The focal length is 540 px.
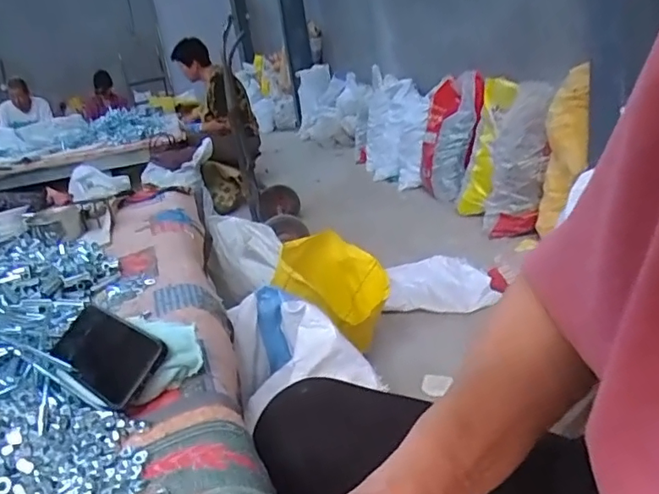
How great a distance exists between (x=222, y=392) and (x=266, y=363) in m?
0.452

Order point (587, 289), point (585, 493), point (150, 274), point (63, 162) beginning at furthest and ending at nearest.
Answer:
point (63, 162), point (150, 274), point (585, 493), point (587, 289)

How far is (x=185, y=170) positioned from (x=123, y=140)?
35.3cm

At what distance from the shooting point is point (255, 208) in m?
2.539

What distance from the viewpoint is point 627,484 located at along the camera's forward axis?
0.247m

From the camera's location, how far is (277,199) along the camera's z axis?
2664 mm

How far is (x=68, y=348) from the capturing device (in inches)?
22.64

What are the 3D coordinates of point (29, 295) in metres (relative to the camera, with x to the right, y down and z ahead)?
(-0.443, 0.072, 0.772)

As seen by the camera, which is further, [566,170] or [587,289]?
[566,170]

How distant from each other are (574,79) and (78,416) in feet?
5.369

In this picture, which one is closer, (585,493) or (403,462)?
(403,462)

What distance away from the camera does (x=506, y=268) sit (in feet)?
3.825

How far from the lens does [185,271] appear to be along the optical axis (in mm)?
871

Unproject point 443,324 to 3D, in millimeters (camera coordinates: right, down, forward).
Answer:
(318, 217, 1553)

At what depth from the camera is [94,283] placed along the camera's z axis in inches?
33.03

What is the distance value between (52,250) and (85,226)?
19.5cm

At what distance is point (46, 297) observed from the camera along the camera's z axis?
774 millimetres

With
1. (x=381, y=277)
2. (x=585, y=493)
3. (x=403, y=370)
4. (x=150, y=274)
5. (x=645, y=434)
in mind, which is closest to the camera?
(x=645, y=434)

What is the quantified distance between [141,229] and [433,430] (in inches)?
36.20

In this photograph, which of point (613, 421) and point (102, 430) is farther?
point (102, 430)

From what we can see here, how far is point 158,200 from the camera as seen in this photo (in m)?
1.298

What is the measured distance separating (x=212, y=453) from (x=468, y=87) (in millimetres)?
2326

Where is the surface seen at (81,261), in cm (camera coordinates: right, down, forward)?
(-42.0, 2.5, 89.3)
